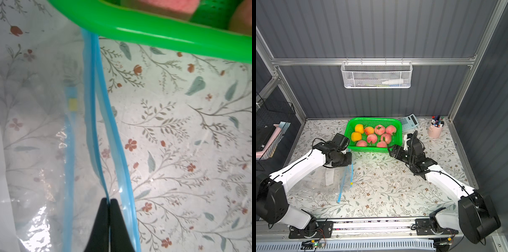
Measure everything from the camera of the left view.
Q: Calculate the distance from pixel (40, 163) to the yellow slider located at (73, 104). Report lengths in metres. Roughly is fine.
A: About 0.08 m
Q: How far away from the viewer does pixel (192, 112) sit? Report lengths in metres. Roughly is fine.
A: About 0.22 m
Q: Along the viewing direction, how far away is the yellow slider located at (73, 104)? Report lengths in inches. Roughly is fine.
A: About 7 in
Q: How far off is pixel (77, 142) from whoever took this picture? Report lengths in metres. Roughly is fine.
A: About 0.18 m
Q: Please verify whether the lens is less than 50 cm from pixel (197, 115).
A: Yes
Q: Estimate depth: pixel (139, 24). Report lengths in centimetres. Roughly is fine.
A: About 8 cm
